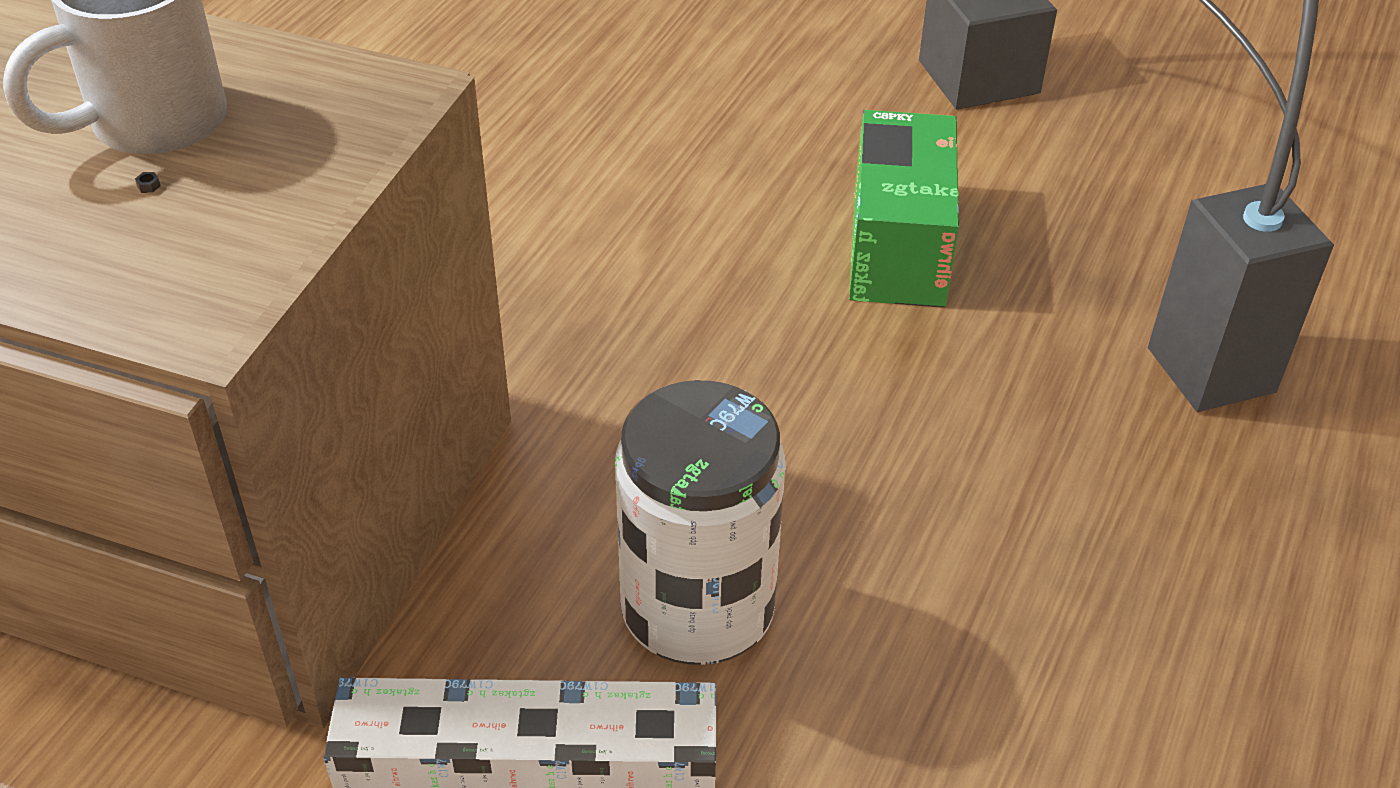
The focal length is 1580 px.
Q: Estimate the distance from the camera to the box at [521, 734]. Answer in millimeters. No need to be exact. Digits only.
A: 799
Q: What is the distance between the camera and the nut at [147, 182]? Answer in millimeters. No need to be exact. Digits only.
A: 745
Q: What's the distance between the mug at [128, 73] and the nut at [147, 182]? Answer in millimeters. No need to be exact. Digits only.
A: 51
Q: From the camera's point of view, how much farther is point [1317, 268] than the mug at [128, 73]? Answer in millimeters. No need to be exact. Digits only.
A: 211
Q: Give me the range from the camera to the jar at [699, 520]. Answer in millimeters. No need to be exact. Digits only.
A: 782
